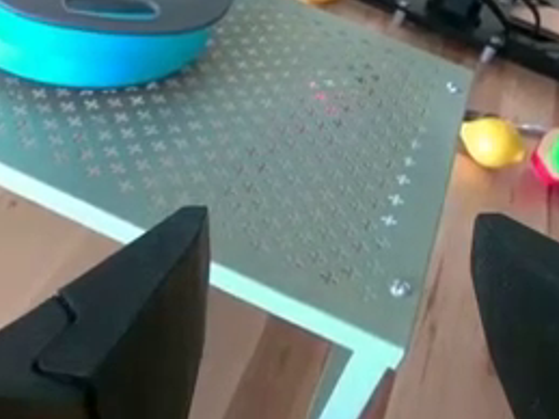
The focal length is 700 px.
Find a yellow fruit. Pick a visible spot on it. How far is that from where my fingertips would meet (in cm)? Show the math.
Where the fingertips would meet: pixel (341, 253), depth ≈ 11.0 cm
Yellow fruit: pixel (495, 145), depth ≈ 60.5 cm
Ahead = object depth - fingertip depth = 60.5 - 11.0 = 49.5 cm
Right of the fingertips ≈ 17.9 cm
Down from the fingertips ≈ -0.6 cm
Total distance = √(ahead² + right² + down²) = √(49.5² + 17.9² + (-0.6)²) = 52.6 cm
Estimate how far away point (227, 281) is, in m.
0.286
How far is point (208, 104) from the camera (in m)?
0.359
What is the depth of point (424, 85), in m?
0.420
